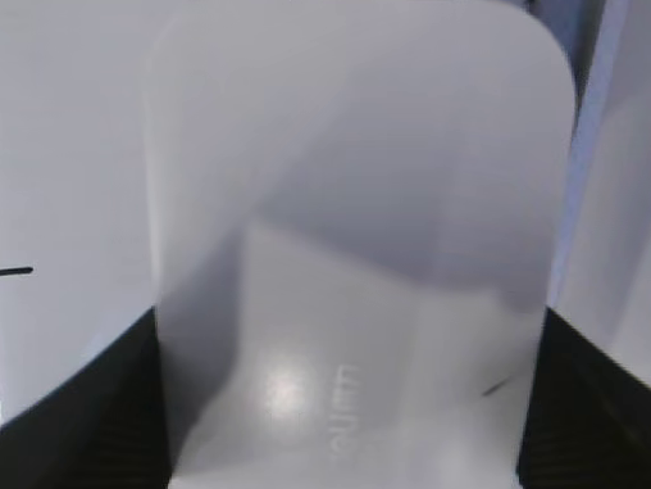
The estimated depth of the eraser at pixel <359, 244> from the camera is 94 mm.
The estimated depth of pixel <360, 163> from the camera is 90 mm.
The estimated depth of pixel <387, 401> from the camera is 103 mm.
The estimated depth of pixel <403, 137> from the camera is 89 mm.
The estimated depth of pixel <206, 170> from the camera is 92 mm.
